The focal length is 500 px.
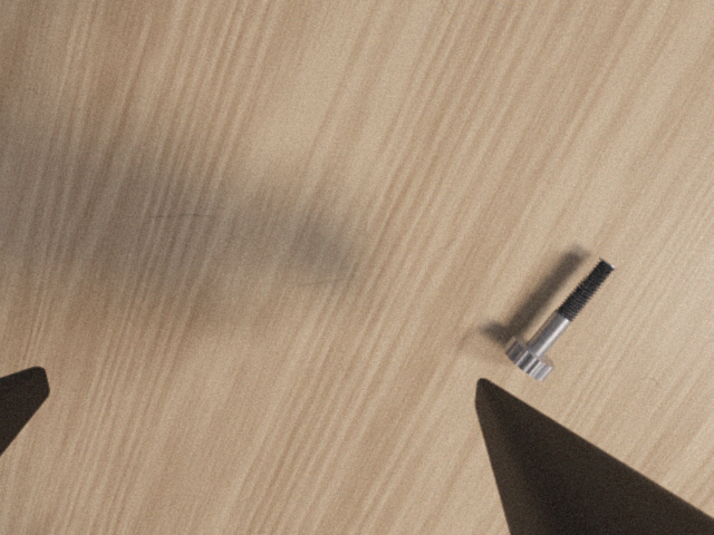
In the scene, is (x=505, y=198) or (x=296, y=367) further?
(x=296, y=367)

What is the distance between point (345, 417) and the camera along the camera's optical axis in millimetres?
170

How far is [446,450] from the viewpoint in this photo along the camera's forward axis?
166mm

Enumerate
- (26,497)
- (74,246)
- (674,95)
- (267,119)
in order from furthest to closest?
(26,497)
(74,246)
(267,119)
(674,95)

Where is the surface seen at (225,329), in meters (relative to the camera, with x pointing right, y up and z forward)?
(-0.045, -0.021, 0.172)

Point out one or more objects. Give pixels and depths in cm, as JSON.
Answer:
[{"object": "bolt", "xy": [556, 326], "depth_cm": 14.1}]

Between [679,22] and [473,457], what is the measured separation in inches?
5.41

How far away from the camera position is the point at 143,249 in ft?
0.563

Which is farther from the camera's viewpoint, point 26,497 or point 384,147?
point 26,497

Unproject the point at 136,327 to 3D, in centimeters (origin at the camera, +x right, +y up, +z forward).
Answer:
(-7.8, -2.1, 17.9)

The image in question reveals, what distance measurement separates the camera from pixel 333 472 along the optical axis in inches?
6.92

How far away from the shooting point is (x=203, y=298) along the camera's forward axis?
171mm

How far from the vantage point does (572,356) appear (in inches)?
5.97

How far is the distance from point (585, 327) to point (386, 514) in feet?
0.305

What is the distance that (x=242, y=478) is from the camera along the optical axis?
0.183 meters

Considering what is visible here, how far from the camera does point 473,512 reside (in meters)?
0.169

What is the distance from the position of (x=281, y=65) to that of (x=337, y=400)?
108 mm

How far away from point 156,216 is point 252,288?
1.58 inches
